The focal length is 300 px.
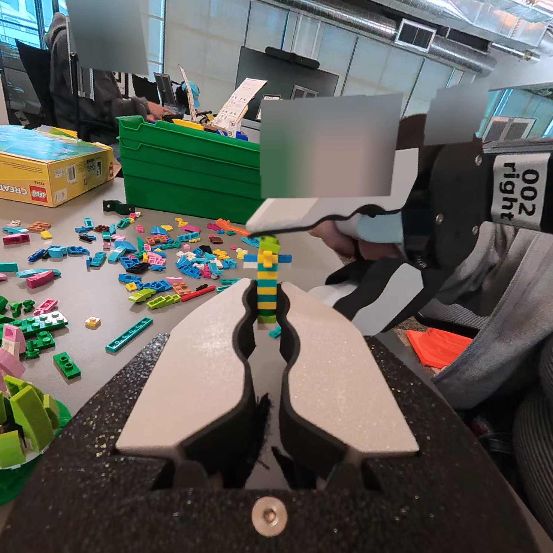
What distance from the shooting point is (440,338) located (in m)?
1.705

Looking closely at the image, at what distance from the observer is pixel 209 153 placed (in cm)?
50.8

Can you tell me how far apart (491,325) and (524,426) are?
0.100 meters

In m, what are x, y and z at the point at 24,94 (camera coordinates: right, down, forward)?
(-3.149, -2.226, 3.916)

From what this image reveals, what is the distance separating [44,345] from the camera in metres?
0.201

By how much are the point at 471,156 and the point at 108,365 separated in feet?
0.850

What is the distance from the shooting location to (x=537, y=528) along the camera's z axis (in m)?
0.167

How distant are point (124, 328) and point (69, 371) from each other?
5.8 centimetres

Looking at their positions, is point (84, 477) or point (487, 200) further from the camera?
point (487, 200)

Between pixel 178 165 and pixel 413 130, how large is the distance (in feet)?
1.421

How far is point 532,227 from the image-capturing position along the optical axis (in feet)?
0.559

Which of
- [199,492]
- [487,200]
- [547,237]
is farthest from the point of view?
[547,237]

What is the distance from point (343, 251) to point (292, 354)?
146 millimetres

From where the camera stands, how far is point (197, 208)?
0.551 metres

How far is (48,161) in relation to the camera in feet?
1.387

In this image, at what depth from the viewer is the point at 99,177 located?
59.4 cm

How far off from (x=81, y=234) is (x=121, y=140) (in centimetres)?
18.4

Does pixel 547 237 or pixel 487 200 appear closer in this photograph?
pixel 487 200

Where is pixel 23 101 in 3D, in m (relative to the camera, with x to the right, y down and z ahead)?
(-3.180, -2.152, 3.916)

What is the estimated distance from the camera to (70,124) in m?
1.781

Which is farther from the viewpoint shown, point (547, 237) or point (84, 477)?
point (547, 237)

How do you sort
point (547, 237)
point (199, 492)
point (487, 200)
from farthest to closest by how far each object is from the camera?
point (547, 237), point (487, 200), point (199, 492)

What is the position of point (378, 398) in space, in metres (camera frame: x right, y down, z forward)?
(0.025, 0.031, 0.073)
